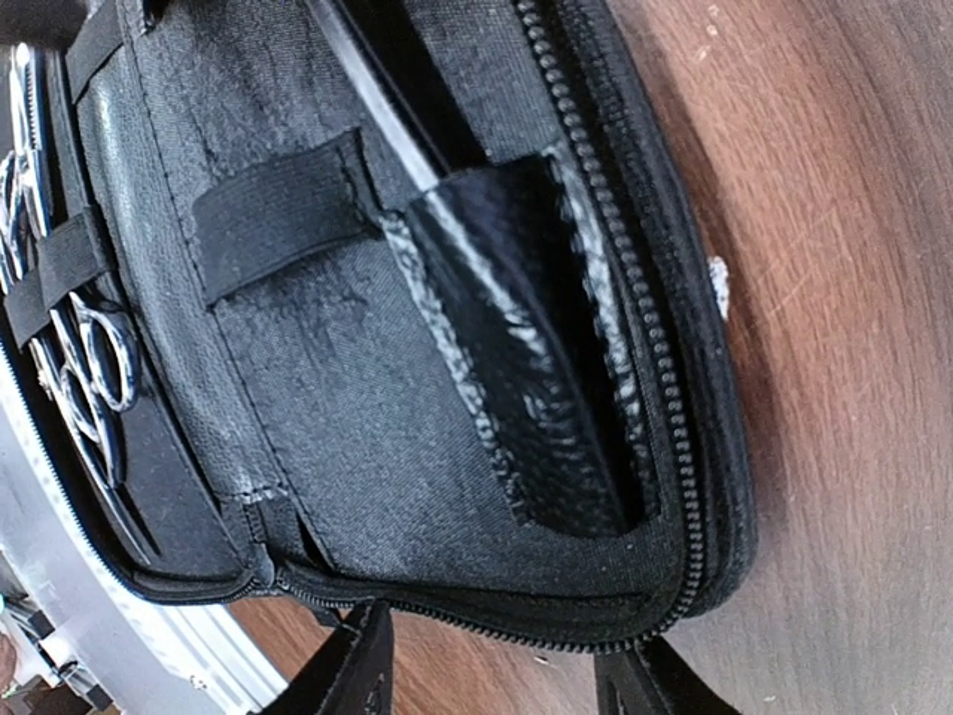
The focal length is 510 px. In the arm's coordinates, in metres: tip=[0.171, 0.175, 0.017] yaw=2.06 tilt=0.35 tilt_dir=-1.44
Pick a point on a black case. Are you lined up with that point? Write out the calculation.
Black case: pixel (448, 402)
Going straight down, the gripper lands at: (492, 624)
Error right in the picture ~ -0.007 m
Error up in the picture ~ 0.048 m
Picture right, in the arm's axes = (cos(yaw), sin(yaw)) = (cos(2.06), sin(2.06)) = (-0.470, 0.883)
Picture up, in the arm's axes = (-sin(yaw), cos(yaw)) = (-0.883, -0.470)
Move = error right * picture right + error up * picture up = -0.007 * (-0.470, 0.883) + 0.048 * (-0.883, -0.470) = (-0.039, -0.029) m
Goal = tip + move = (0.171, 0.175) + (-0.039, -0.029) = (0.132, 0.146) m
Length of the move = sqrt((-0.039)**2 + (-0.029)**2) = 0.049 m
Lined up (within 0.02 m)? 0.049 >= 0.02, so no
